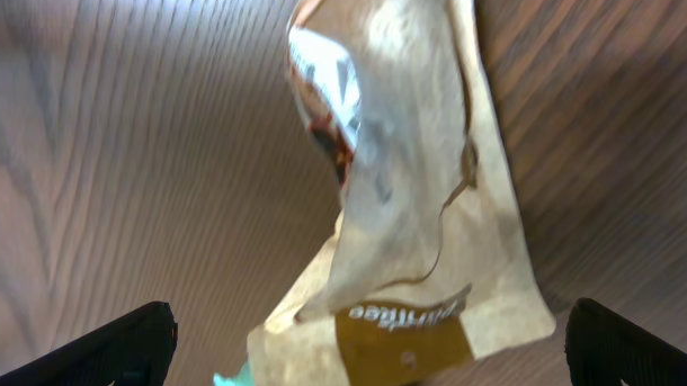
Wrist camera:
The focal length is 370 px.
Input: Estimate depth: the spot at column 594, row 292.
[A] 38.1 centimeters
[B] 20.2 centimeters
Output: [B] 20.2 centimeters
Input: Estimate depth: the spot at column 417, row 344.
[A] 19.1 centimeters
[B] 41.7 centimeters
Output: [A] 19.1 centimeters
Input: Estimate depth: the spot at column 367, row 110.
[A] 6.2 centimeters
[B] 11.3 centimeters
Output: [B] 11.3 centimeters
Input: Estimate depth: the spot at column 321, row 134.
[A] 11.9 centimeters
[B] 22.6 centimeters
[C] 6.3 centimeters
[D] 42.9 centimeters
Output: [A] 11.9 centimeters
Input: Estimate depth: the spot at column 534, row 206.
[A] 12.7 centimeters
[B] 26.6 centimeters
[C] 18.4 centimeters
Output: [C] 18.4 centimeters
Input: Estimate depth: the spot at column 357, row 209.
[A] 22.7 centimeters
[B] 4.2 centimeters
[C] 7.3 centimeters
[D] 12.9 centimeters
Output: [D] 12.9 centimeters
